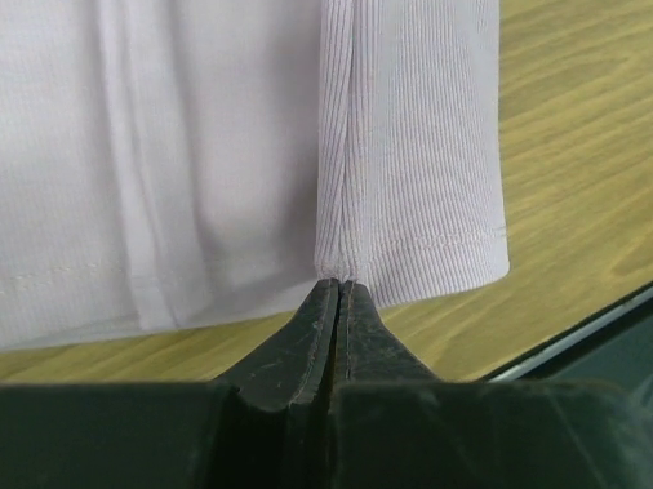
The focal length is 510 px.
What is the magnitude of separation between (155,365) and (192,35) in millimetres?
105

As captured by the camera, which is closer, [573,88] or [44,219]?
[44,219]

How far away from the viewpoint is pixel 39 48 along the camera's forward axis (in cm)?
13.6

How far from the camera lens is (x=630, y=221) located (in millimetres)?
226

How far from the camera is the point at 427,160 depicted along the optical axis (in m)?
0.164

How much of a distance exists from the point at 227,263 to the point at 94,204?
4.3 cm

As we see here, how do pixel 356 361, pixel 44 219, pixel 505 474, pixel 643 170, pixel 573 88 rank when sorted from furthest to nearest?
pixel 643 170 → pixel 573 88 → pixel 44 219 → pixel 356 361 → pixel 505 474

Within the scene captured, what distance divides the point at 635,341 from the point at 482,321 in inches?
4.16

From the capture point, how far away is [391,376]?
79 mm

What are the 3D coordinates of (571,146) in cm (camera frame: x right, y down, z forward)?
(10.2, -4.1, 20.3)

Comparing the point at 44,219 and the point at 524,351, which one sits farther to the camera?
the point at 524,351

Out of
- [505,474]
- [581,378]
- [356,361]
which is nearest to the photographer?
[505,474]

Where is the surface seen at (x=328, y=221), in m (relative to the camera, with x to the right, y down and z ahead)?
(0.001, -0.007, 0.152)

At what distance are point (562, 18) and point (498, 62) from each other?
0.033m

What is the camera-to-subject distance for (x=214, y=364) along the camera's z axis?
0.585 ft

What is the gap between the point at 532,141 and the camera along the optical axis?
0.643 ft

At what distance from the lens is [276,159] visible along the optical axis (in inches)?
6.48

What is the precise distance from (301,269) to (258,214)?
0.93 inches

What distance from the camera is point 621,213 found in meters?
0.223

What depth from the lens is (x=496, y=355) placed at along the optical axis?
0.222 meters

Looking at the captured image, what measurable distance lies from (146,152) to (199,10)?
43 millimetres

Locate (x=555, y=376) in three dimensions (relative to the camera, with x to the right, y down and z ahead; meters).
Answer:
(0.113, 0.065, 0.241)

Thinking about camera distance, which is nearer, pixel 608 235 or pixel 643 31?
pixel 643 31
